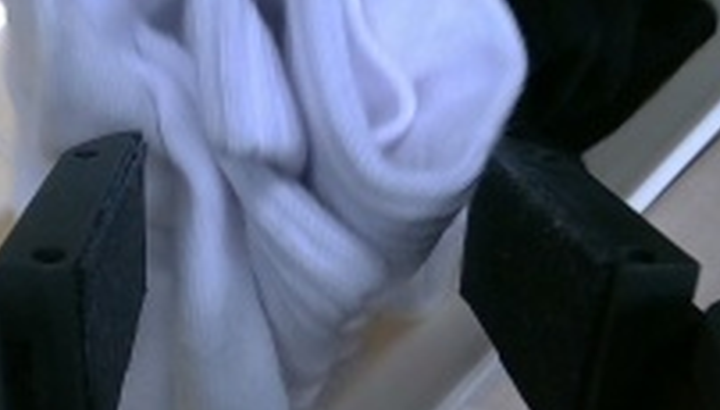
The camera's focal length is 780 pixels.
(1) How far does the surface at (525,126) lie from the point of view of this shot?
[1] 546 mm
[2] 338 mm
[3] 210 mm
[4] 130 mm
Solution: 4
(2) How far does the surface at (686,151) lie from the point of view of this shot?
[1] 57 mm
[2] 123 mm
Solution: 2
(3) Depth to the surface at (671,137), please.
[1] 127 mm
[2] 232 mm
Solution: 1
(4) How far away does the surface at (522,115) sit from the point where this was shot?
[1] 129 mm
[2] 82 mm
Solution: 1
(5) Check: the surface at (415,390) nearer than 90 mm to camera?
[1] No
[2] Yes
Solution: 1
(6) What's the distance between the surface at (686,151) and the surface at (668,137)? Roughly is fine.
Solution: 6 mm
